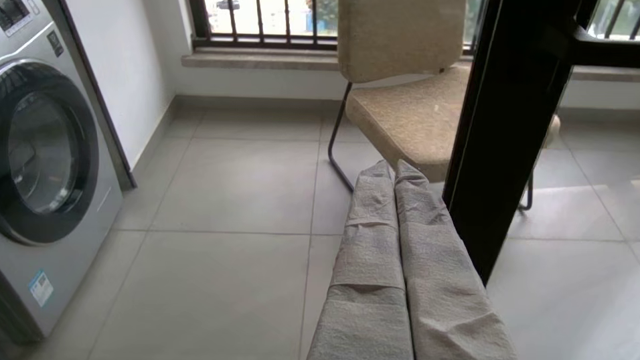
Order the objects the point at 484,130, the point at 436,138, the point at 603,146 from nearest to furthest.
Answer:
the point at 484,130
the point at 436,138
the point at 603,146

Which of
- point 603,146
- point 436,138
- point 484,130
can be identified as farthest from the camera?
point 603,146

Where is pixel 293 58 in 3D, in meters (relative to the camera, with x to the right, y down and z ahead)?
(-0.114, -0.545, 2.016)

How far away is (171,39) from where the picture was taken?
6.481 feet

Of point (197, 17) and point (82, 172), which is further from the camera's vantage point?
point (197, 17)

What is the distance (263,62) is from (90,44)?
0.733 m

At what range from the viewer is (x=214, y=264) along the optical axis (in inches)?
57.24

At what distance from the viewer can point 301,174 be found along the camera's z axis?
1779 mm

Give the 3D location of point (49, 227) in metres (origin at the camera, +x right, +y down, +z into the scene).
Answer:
(-0.710, 0.129, 1.196)

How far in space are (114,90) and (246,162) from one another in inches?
21.27

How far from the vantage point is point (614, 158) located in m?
1.811

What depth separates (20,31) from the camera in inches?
44.44

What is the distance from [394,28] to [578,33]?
1.285 metres

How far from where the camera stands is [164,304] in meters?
1.344

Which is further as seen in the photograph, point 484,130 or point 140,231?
point 140,231

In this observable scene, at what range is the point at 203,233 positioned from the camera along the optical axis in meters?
1.557

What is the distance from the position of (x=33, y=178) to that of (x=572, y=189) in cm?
181.8

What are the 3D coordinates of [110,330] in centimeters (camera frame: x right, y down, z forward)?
(-60.4, 44.0, 128.3)

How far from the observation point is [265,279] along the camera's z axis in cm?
140.5

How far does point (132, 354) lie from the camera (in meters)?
1.223

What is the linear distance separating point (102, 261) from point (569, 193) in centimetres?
173.3

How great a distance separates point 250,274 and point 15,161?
69.2 cm

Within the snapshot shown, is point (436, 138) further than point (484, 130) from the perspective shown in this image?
Yes
